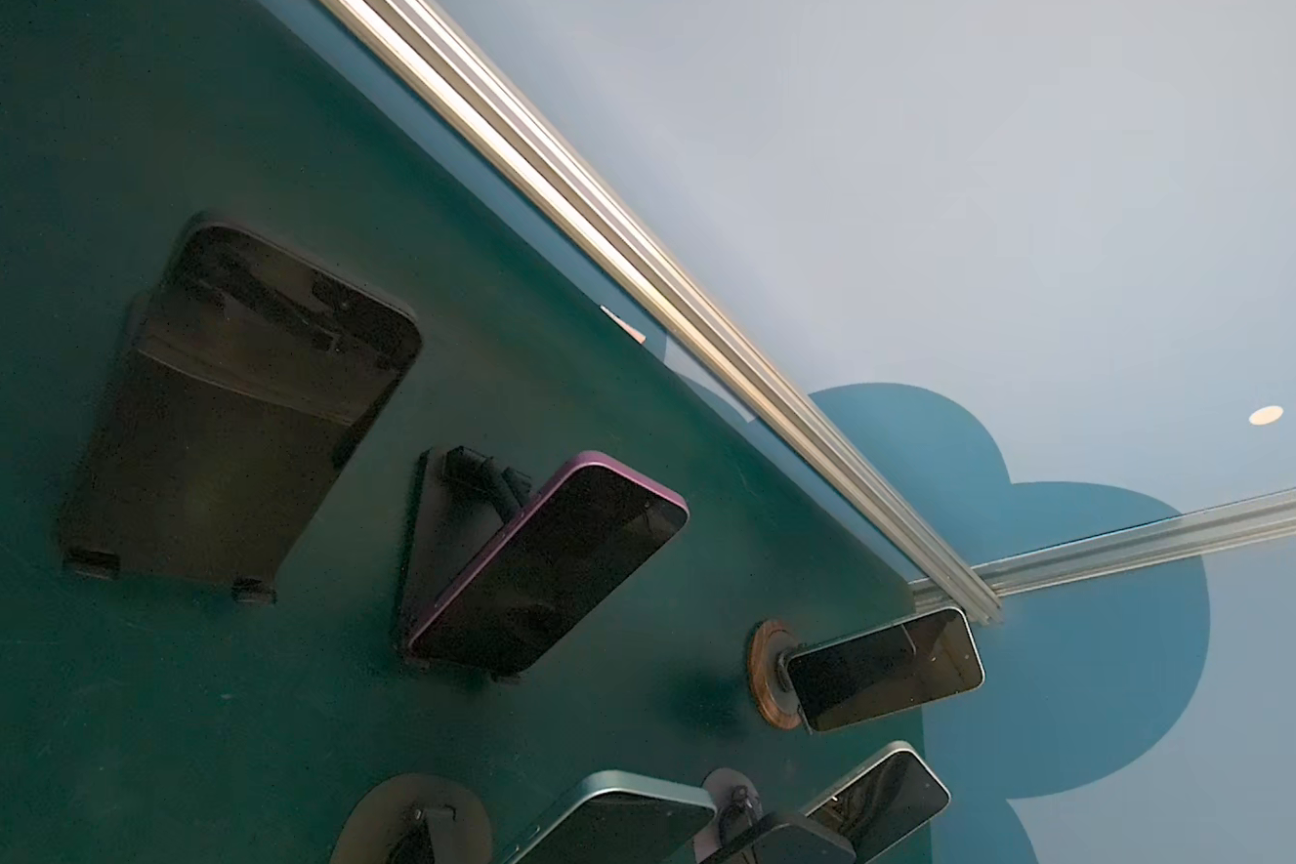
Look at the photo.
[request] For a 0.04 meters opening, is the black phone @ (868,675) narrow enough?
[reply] No
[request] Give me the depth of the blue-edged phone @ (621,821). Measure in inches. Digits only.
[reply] 9.3
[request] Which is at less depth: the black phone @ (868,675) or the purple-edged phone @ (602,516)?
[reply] purple-edged phone
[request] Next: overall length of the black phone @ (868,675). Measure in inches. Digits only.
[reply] 5.6
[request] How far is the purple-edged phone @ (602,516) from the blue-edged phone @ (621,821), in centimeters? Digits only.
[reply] 11.8
